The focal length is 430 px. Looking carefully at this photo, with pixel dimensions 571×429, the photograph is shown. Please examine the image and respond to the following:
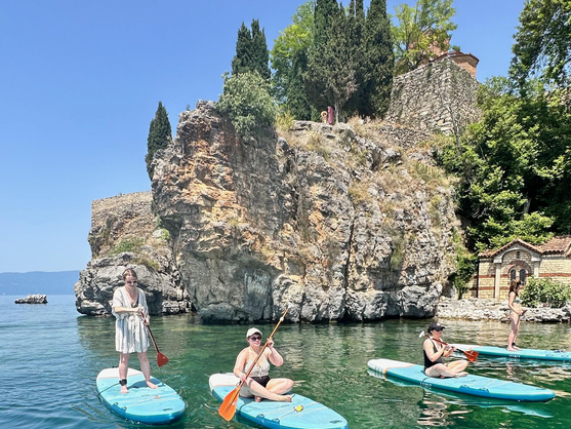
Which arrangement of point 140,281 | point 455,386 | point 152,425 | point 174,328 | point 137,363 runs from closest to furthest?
point 152,425, point 455,386, point 137,363, point 174,328, point 140,281

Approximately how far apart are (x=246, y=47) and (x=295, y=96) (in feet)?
20.8

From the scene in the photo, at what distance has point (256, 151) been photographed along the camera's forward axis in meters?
25.1

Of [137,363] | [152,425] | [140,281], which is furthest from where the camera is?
[140,281]

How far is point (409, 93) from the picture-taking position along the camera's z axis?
1504 inches

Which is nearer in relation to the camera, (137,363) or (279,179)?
(137,363)

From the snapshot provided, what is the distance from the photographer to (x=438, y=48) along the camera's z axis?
41222mm

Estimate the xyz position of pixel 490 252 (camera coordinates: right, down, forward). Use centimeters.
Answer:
(1357, 253, 2787)

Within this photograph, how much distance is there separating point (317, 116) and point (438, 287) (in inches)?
752

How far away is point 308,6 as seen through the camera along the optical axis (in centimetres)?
4431

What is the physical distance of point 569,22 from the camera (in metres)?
27.8

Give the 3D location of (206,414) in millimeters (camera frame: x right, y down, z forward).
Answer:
(-1588, 4018, 8689)

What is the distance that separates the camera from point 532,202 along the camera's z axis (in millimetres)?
31256

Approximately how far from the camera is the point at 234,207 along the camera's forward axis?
966 inches

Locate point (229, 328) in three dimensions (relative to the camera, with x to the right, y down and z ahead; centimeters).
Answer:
(-294, 597, 2248)

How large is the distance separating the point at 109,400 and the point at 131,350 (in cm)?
110

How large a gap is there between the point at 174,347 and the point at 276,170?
1188 centimetres

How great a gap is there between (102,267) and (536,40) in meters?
36.0

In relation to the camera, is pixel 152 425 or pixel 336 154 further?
pixel 336 154

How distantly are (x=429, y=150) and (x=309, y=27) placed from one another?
19146 mm

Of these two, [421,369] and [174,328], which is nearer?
[421,369]

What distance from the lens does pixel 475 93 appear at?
3733 cm

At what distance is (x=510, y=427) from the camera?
7.82m
